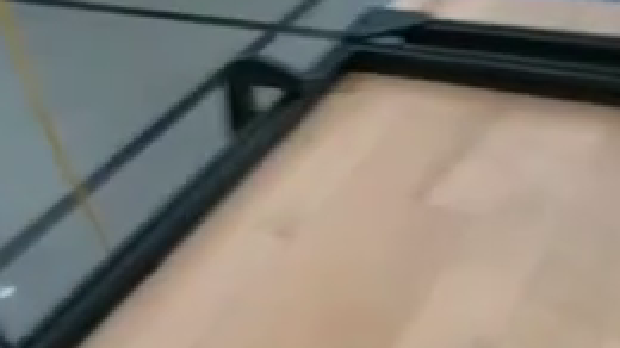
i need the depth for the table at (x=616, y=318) 16.3 inches
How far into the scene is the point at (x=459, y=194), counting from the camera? 20.2 inches
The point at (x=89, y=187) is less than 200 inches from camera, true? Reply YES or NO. YES
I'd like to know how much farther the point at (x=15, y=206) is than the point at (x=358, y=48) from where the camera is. 53.0 inches
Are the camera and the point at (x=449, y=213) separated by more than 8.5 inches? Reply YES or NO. YES
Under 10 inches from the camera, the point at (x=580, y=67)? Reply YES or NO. NO
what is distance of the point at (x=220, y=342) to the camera 16.3 inches
